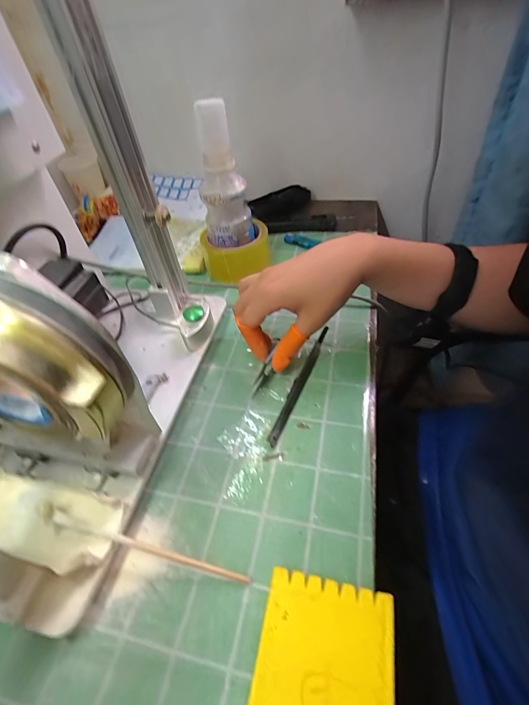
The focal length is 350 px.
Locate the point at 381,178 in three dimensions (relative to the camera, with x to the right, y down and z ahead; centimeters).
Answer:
(20.1, -30.0, 60.3)

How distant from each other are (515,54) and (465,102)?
0.304 ft

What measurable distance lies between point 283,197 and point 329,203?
8.8 cm

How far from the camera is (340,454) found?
315 millimetres

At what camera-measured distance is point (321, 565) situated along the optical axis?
26.0cm

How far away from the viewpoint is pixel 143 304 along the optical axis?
0.457m

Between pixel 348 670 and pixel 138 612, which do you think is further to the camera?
pixel 138 612

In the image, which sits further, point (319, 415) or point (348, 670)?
point (319, 415)

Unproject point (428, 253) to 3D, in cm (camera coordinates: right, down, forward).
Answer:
(15.8, -9.6, 33.9)

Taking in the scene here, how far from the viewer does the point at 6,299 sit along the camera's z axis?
6.77 inches

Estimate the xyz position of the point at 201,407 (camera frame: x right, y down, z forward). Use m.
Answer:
(-0.065, 0.057, 0.364)

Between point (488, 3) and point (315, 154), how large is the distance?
0.980 ft

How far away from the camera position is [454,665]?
286 millimetres

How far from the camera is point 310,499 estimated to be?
29.2cm

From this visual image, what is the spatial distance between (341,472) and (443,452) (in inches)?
4.72

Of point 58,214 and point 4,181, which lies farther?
point 58,214

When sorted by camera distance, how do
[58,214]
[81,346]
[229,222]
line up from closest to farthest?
[81,346], [58,214], [229,222]

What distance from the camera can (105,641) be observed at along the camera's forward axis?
23.9 centimetres

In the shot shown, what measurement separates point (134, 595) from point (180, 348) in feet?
0.755

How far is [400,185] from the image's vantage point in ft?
1.921

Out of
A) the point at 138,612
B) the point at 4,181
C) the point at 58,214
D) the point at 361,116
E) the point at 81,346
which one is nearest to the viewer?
the point at 81,346

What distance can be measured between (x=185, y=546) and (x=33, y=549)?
0.378 feet

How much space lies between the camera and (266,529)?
0.916ft
